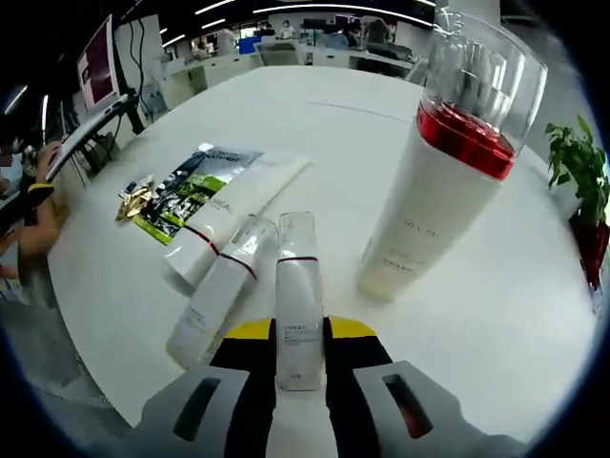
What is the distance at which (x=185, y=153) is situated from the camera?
0.28 meters

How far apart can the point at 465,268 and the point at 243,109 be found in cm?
46.9

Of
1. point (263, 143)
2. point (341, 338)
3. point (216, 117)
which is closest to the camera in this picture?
point (341, 338)

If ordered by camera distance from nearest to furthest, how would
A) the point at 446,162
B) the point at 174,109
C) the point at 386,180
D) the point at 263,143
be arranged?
the point at 446,162 → the point at 386,180 → the point at 263,143 → the point at 174,109

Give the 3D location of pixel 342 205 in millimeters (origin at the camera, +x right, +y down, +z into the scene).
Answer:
(41, -24, 194)

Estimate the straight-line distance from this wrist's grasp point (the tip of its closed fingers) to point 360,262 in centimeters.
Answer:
5.0

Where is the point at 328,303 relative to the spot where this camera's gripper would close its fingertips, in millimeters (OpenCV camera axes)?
(9, -2, 12)

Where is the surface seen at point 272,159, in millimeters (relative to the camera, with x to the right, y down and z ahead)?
(-34, -84, 228)

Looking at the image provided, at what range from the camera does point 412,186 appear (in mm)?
64

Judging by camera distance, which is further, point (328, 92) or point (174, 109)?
point (174, 109)

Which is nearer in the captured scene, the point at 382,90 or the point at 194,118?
the point at 194,118

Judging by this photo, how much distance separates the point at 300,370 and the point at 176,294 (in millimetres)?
121

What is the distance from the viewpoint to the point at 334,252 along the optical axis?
164 mm

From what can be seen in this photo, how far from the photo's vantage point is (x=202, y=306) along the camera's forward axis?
0.11m

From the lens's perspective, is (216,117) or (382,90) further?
(382,90)

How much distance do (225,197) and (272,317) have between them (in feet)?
0.35

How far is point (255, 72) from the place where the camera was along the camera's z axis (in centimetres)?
69.2

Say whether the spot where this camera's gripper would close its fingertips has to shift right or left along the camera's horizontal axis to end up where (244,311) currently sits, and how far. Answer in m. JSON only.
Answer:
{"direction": "left", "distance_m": 0.053}

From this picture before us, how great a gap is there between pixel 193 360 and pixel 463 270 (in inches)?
9.32

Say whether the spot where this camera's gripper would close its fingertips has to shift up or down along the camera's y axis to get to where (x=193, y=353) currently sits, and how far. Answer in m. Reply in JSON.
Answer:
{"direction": "down", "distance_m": 0.024}

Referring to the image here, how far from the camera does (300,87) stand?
455 millimetres

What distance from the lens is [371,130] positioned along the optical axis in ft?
0.95

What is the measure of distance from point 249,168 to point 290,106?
0.789ft

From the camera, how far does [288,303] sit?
111 mm

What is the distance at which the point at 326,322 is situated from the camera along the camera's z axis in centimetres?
10.3

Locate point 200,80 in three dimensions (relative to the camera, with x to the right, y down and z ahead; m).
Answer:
(-1.811, -2.698, 2.556)

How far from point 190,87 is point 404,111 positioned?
388.7 centimetres
